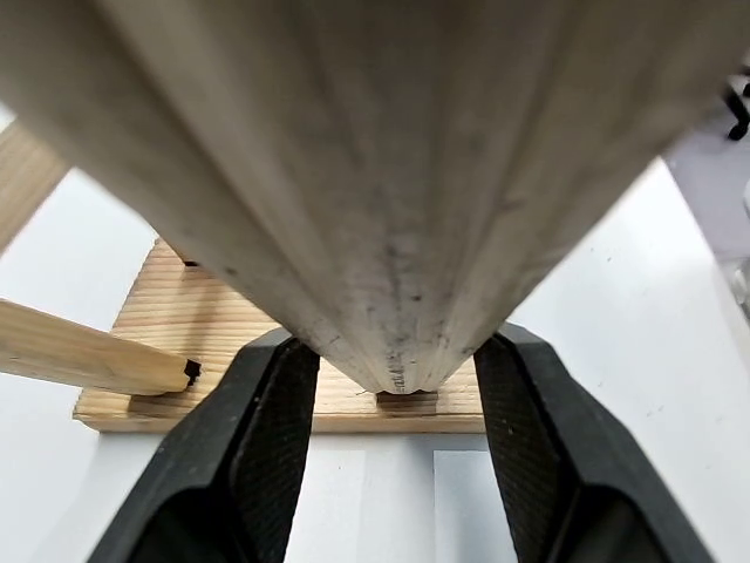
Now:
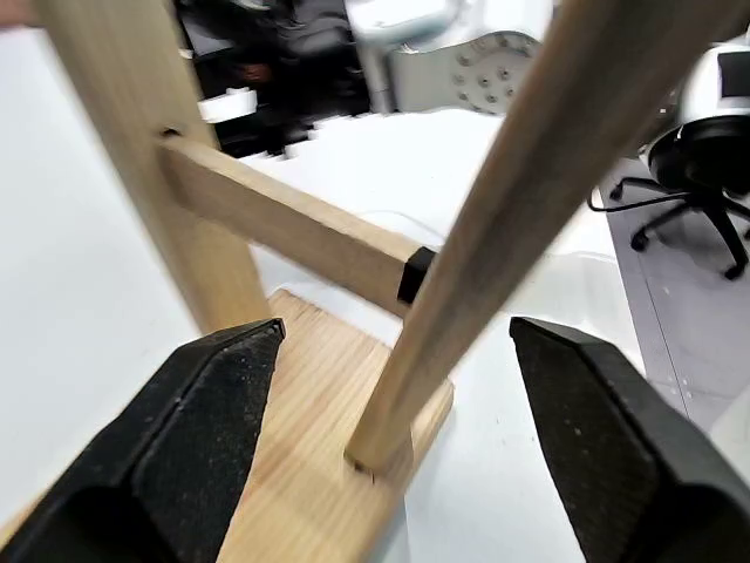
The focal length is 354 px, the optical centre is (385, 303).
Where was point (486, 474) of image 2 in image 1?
[569, 281]
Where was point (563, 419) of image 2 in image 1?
on the gripper
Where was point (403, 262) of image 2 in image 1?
moved
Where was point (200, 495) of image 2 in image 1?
on the gripper
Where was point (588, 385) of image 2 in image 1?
on the gripper
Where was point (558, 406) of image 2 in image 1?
on the gripper
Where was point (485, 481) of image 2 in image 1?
[569, 285]
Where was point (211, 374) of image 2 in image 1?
on the gripper
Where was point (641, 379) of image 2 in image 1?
on the gripper
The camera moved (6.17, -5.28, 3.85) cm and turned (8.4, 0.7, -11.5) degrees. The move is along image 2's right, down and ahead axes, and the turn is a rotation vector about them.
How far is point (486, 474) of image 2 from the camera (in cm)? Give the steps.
In image 1: (569, 281)
Lens distortion: small
With the camera's turn undone = (569, 281) rotated by (-8.4, -0.7, 11.5) degrees = (561, 370)
Parallax in y = 370 − 474 = -104 px
Pixels from centre = 370 − 303 = 67 px
Depth = (focal length × move down − pixels from centre × move ahead) ÷ parallax = (354 × (-5.28) − 67 × 3.85) ÷ (-104) = (-1869.12 − 257.95) ÷ (-104) = -2127.07 ÷ (-104) = 20.5 cm
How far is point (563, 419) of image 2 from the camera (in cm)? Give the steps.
In image 1: it moves with the camera, so can't triangulate
Depth ≈ 7.1 cm
